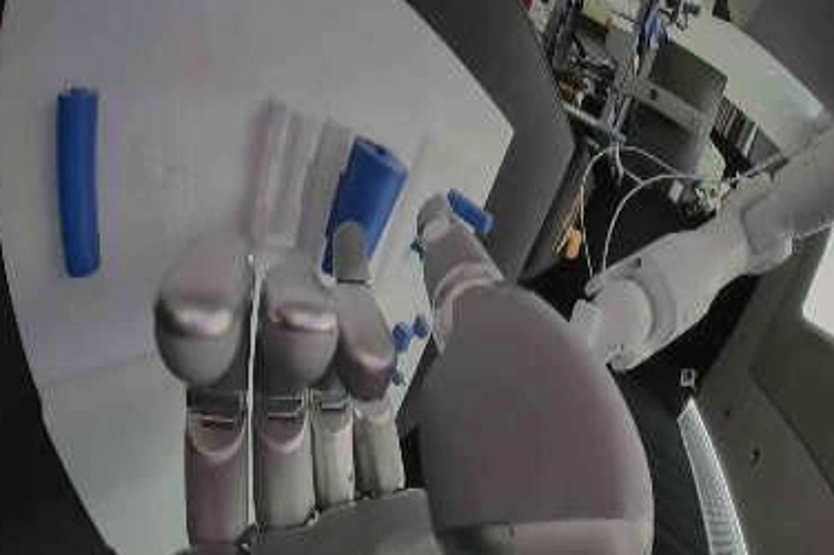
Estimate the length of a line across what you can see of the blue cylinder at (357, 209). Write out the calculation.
Real size ≈ 2.9 cm
Opposite edges: (334, 201), (386, 220)
Size in pixels = √((386 − 334)² + (220 − 201)²) = 55 px
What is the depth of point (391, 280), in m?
0.255
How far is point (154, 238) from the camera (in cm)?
9.7
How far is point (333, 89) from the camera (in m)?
0.129
